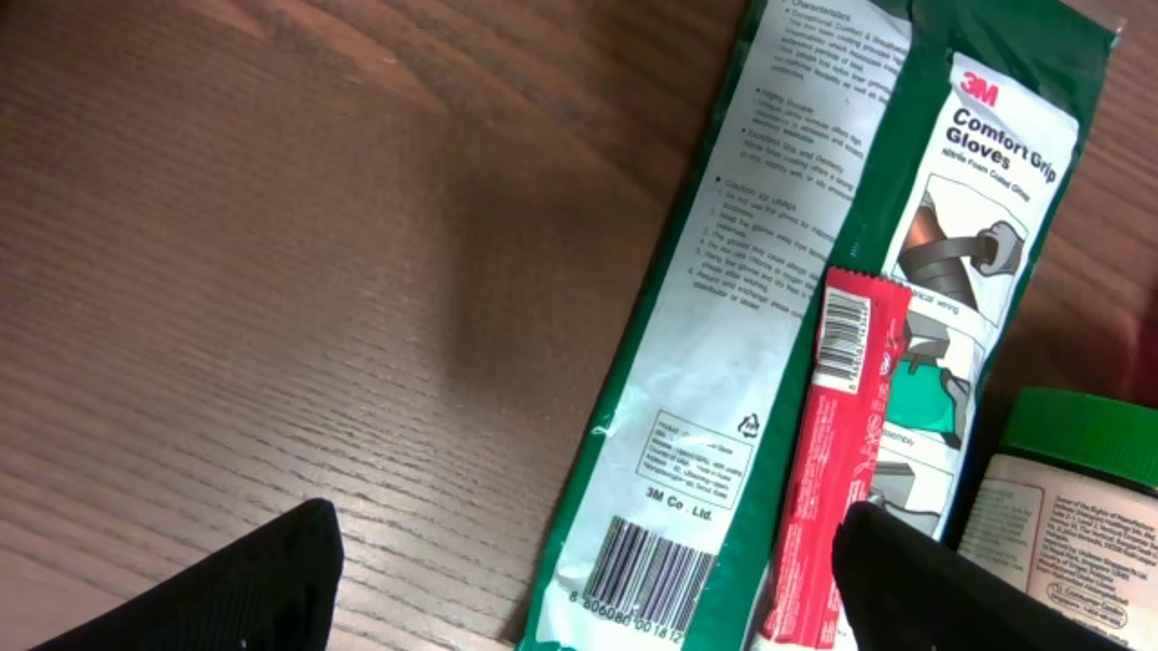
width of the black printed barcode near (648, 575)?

3.5 centimetres

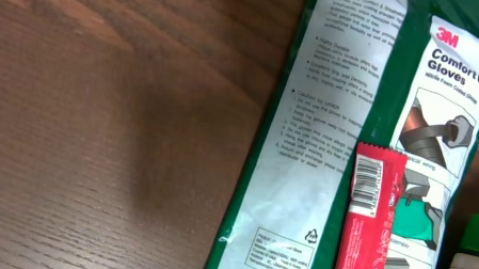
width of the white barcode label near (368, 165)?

1.5 centimetres

